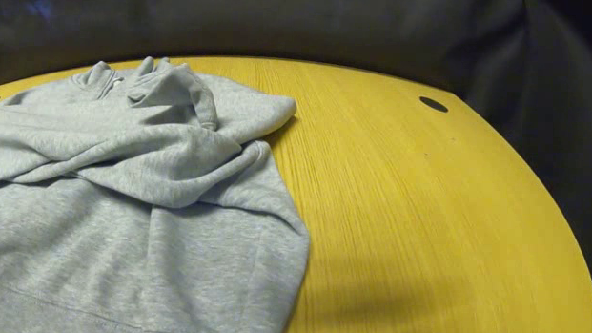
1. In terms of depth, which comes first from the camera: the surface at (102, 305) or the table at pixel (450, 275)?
The surface at (102, 305).
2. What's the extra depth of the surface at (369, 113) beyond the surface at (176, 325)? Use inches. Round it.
Roughly 11 in.
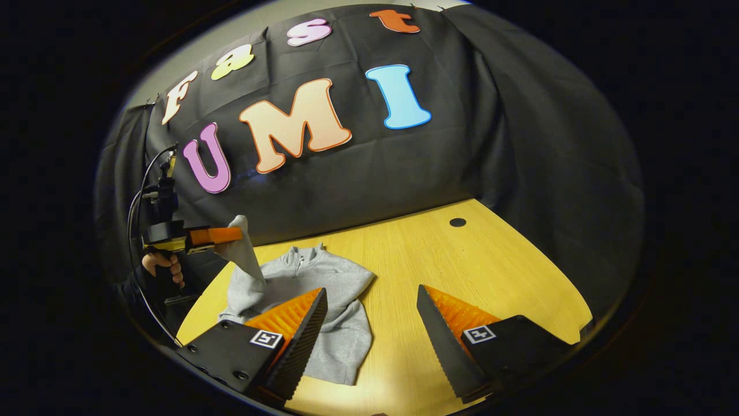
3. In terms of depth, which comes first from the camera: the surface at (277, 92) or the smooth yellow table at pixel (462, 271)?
The smooth yellow table at pixel (462, 271).
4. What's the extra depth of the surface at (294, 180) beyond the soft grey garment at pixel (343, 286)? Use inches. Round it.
Roughly 10 in.
